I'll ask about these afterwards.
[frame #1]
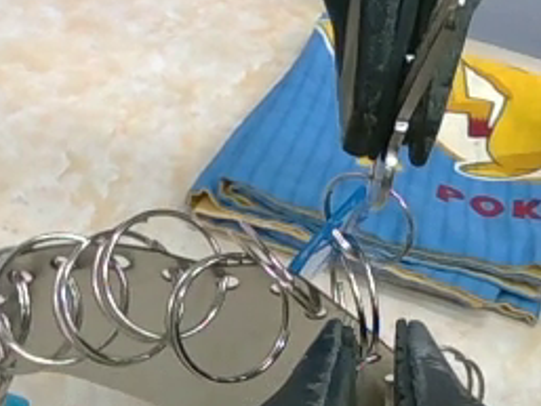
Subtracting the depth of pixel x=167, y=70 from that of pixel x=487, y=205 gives -10.4 centimeters.
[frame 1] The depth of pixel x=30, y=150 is 47.1 centimeters.
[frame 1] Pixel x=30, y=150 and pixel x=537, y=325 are 28.8 centimeters apart.
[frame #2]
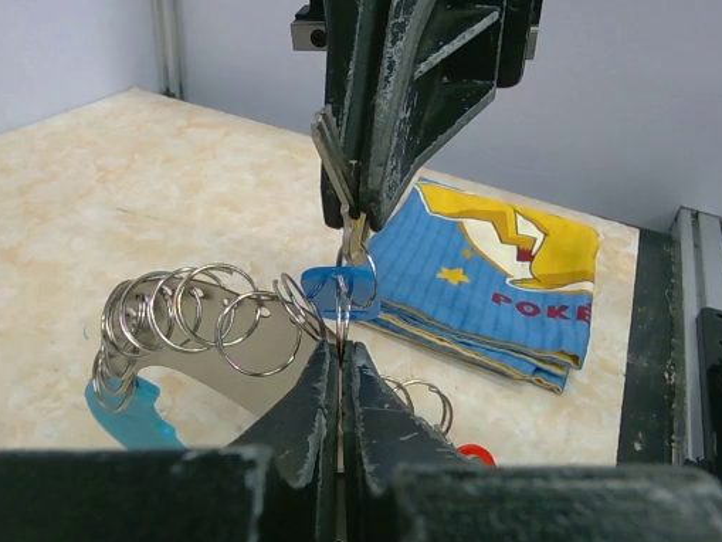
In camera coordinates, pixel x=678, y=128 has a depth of 61.2 centimeters.
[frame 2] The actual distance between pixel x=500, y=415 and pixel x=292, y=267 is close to 21.2 centimeters.
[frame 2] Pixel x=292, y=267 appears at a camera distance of 48.1 centimeters.
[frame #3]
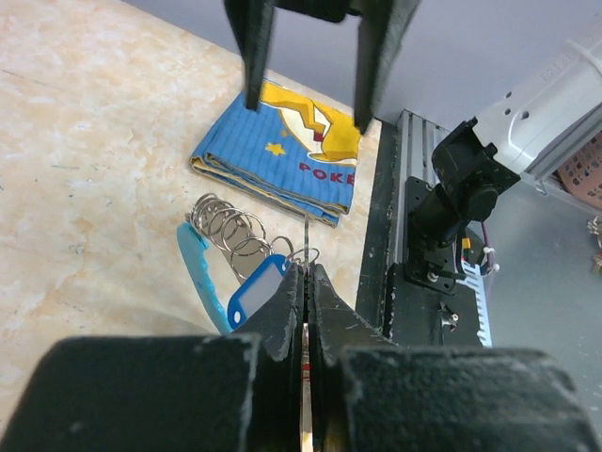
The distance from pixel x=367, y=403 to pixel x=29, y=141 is 45.9 centimeters.
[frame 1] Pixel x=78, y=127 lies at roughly 49.2 centimeters from the camera.
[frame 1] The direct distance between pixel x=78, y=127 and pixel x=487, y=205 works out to 23.8 centimeters.
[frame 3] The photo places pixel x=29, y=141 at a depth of 37.3 centimeters.
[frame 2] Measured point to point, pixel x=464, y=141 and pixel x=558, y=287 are 31.0 centimeters apart.
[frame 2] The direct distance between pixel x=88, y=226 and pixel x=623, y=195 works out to 58.9 centimeters.
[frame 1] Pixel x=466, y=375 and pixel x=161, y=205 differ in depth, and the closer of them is pixel x=466, y=375.
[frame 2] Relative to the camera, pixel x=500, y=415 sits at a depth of 37.0 centimeters.
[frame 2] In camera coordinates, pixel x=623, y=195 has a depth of 66.9 centimeters.
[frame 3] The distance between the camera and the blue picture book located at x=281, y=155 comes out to 47.9 centimeters.
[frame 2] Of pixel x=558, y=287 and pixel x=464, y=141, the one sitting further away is pixel x=464, y=141.
